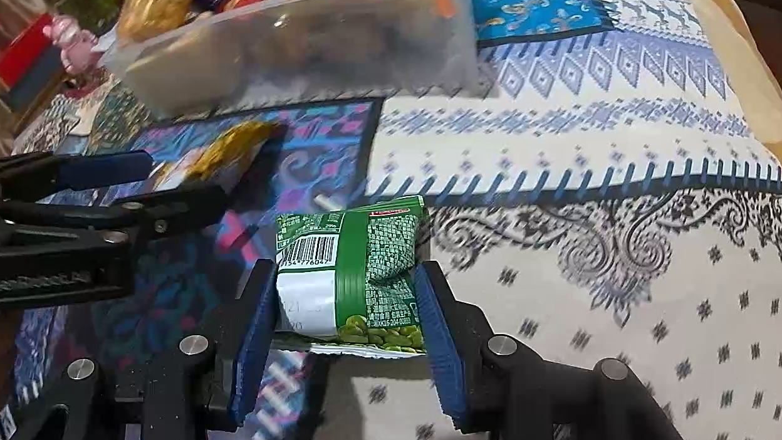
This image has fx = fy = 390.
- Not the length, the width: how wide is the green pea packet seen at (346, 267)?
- Approximately 4.1 cm
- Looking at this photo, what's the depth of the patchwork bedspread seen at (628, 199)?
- Approximately 12.9 cm
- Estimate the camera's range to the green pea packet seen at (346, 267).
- Approximately 11.2 cm
